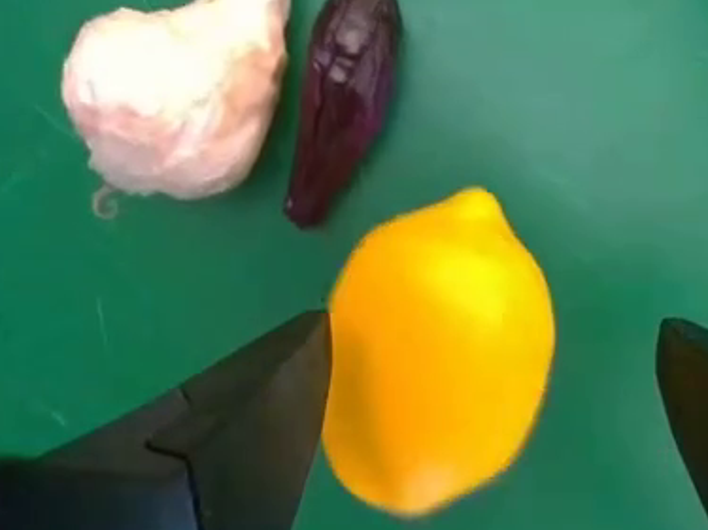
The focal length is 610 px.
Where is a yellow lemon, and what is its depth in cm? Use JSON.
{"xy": [440, 353], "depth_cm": 11.1}
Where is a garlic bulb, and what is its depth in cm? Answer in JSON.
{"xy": [182, 70], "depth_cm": 12.0}
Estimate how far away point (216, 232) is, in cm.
15.5
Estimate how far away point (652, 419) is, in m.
0.154
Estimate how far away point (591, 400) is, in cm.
15.4
